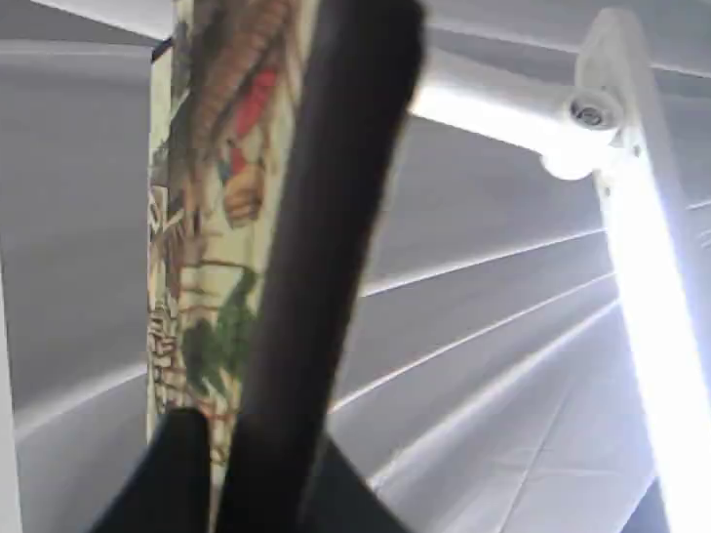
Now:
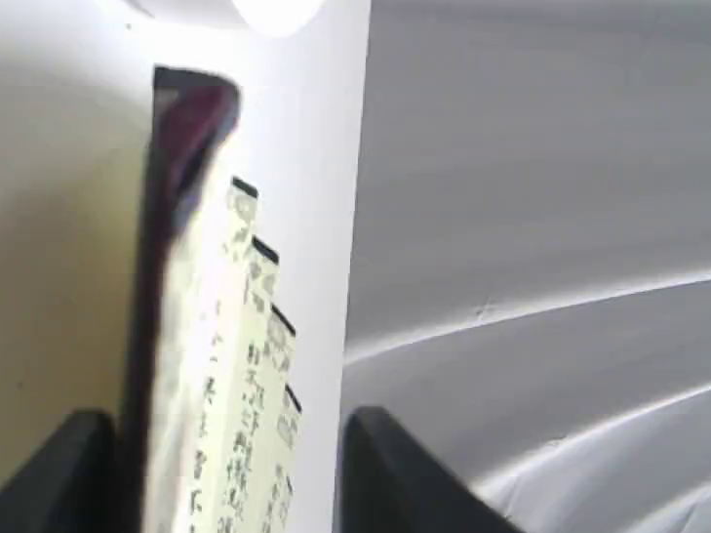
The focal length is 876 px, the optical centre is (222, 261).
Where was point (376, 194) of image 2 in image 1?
[76, 246]
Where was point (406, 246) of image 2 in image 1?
[108, 290]
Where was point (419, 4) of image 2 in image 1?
[93, 79]
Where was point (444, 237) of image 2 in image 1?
[139, 280]
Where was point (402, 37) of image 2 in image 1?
[82, 108]
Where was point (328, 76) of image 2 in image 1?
out of view
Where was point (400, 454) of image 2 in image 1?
on the gripper
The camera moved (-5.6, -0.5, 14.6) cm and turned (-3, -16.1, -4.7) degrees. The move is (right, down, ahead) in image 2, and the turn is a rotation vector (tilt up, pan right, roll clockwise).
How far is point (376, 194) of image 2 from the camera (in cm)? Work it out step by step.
Match in image 1: (76, 246)
Lens distortion: small
Corrected for the turn = (76, 246) rotated by (3, 16.1, 4.7) degrees = (327, 198)
Shift in x = 327 - 376 = -49 px
Pixels from centre = 327 - 222 = 105 px
Depth = (focal length × move right - pixels from centre × move ahead) / shift = (876 × (-5.6) - 105 × 14.6) / (-49) = (-4905.6 - 1533) / (-49) = -6438.6 / (-49) = 131.4 cm
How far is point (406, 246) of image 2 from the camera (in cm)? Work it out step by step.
Match in image 1: (108, 290)
Lens distortion: small
Corrected for the turn = (108, 290) rotated by (3, 16.1, 4.7) degrees = (355, 245)
Shift in x = 355 - 406 = -51 px
Pixels from centre = 355 - 222 = 133 px
Depth = (focal length × move right - pixels from centre × move ahead) / shift = (876 × (-5.6) - 133 × 14.6) / (-51) = (-4905.6 - 1941.8) / (-51) = -6847.4 / (-51) = 134.3 cm
